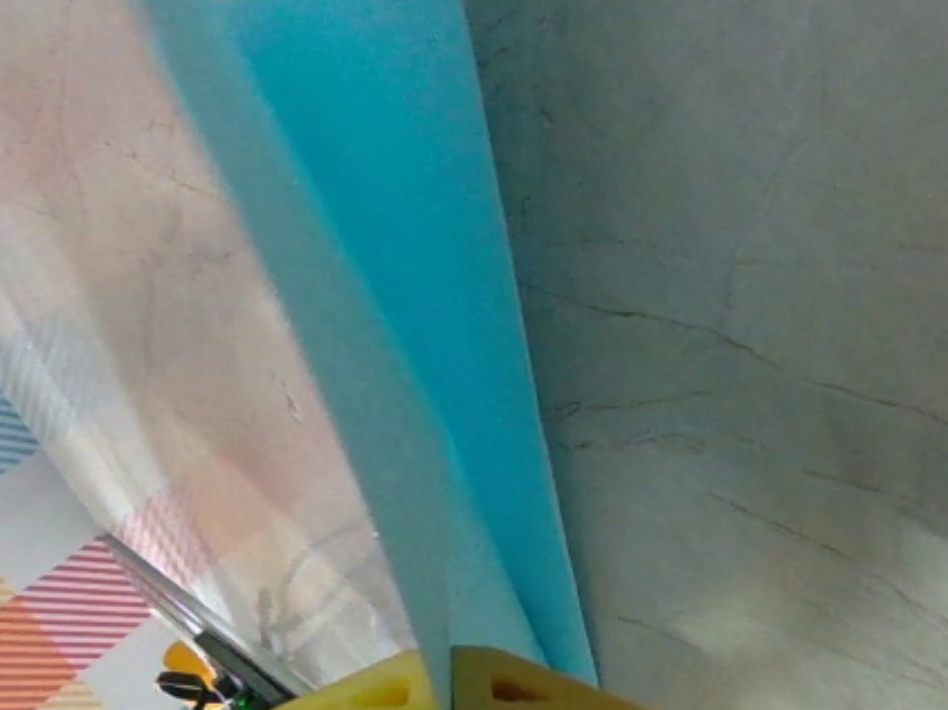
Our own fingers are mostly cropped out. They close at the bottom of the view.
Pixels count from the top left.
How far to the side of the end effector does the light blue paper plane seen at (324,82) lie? Left 1.2 cm.
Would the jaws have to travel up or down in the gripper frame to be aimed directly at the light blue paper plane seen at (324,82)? Up.
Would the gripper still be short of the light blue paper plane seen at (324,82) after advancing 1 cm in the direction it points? Yes.
